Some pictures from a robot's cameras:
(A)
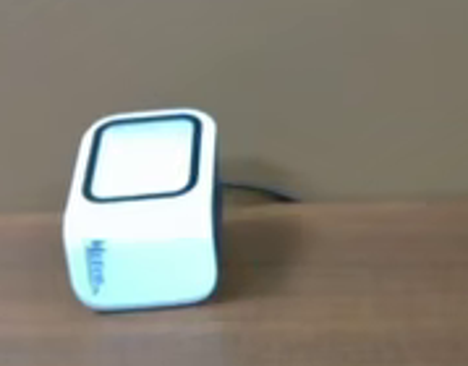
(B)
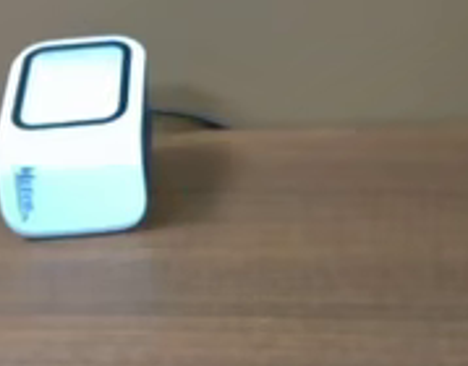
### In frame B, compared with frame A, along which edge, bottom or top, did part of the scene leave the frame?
top

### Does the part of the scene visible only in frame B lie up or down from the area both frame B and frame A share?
down

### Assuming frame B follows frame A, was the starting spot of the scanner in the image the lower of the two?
yes

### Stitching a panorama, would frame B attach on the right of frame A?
yes

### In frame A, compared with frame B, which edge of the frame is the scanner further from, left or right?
left

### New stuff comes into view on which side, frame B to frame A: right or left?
left

